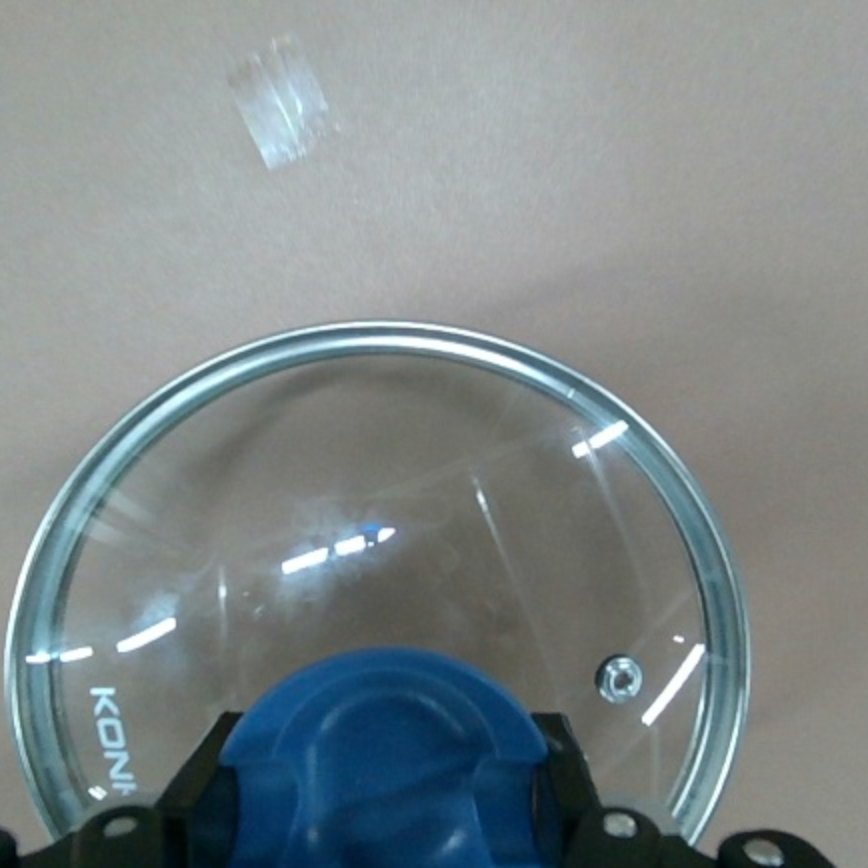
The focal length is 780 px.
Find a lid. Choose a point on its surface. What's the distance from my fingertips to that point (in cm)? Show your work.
Where the fingertips would meet: at (391, 749), depth ≈ 16.4 cm
Lid: at (339, 489), depth ≈ 23.9 cm
Forward = object depth - fingertip depth = 23.9 - 16.4 = 7.5 cm
Right of the fingertips ≈ -2.1 cm
Down from the fingertips ≈ -5.2 cm
Straight-line distance = sqrt(forward^2 + right^2 + down^2) = sqrt(7.5^2 + (-2.1)^2 + (-5.2)^2) = 9.4 cm
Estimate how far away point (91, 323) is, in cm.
22.9
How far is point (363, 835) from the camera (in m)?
0.136
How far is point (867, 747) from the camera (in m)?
0.278
